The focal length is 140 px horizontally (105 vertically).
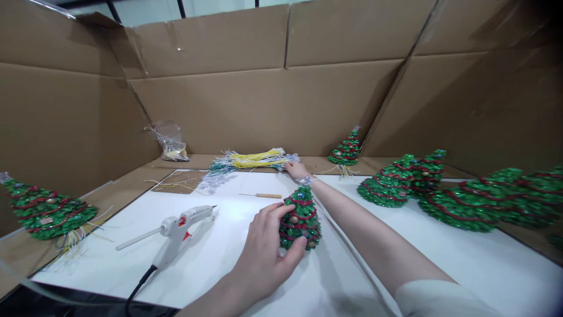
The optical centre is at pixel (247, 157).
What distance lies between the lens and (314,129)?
564 millimetres

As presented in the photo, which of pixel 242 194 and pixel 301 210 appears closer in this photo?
pixel 301 210

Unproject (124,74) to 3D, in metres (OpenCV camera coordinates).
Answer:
(-0.469, -0.417, 0.523)

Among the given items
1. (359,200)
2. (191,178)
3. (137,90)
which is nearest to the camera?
(359,200)

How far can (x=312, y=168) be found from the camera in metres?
0.55

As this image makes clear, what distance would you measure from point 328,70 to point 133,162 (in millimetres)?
845

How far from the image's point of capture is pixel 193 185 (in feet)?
1.51

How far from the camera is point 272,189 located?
430 millimetres

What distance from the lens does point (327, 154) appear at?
2.043 ft

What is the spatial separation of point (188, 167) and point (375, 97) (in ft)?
2.57

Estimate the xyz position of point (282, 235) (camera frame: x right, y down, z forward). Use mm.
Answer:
(64, 190, 252)

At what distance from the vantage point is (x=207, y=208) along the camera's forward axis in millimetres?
303

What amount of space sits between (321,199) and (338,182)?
210 millimetres

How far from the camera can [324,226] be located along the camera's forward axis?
302 millimetres

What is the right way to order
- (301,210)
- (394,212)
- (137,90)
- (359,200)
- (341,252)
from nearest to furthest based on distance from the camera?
(301,210) < (341,252) < (394,212) < (359,200) < (137,90)

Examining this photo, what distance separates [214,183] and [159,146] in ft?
1.45

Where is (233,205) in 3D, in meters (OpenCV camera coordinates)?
(-0.041, 0.174, 0.372)

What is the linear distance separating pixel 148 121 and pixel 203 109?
0.28 meters

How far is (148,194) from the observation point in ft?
1.39

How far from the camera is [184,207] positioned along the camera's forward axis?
369 mm

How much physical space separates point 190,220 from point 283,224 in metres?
0.17

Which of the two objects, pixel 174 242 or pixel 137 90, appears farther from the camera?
pixel 137 90

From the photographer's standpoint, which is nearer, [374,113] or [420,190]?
[420,190]
